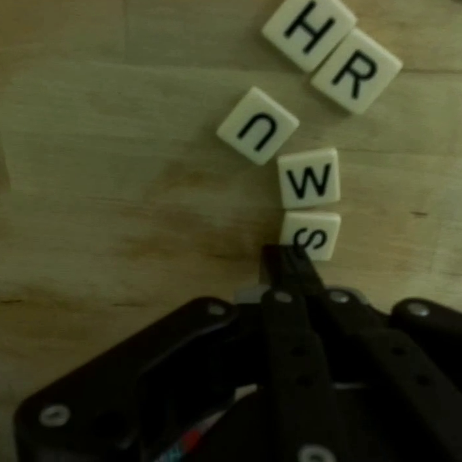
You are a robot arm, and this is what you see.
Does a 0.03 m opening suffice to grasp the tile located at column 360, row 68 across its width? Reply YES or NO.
YES
